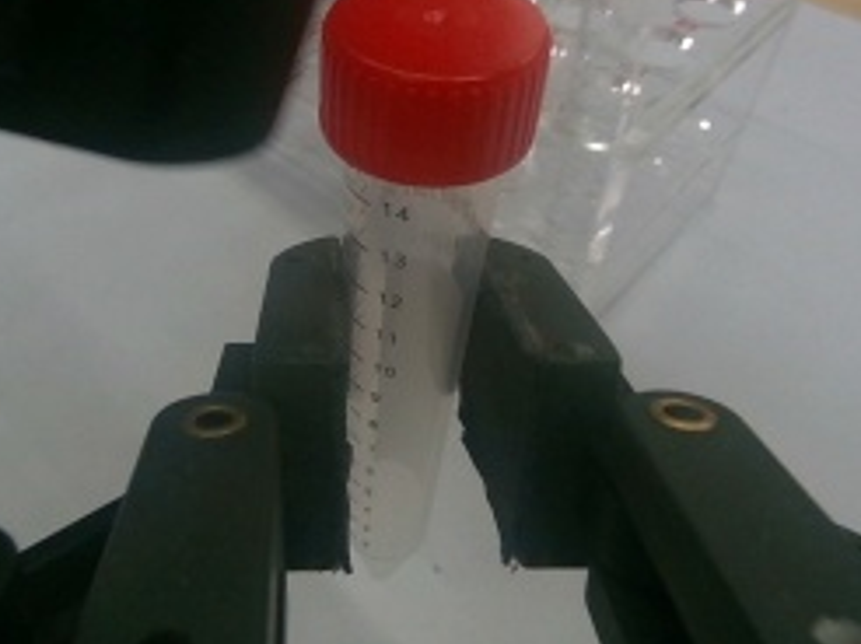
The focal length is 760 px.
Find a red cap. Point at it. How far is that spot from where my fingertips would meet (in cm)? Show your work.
Where the fingertips would meet: at (409, 355), depth: about 11.2 cm
Red cap: at (435, 36), depth: about 5.7 cm
Ahead = object depth - fingertip depth = 5.7 - 11.2 = -5.5 cm
Right of the fingertips: about -0.2 cm
Down from the fingertips: about -2.7 cm
Distance = sqrt(ahead^2 + right^2 + down^2) = sqrt((-5.5)^2 + (-0.2)^2 + (-2.7)^2) = 6.1 cm
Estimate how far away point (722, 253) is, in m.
0.24
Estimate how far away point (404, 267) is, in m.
0.07
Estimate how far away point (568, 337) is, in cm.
8.0
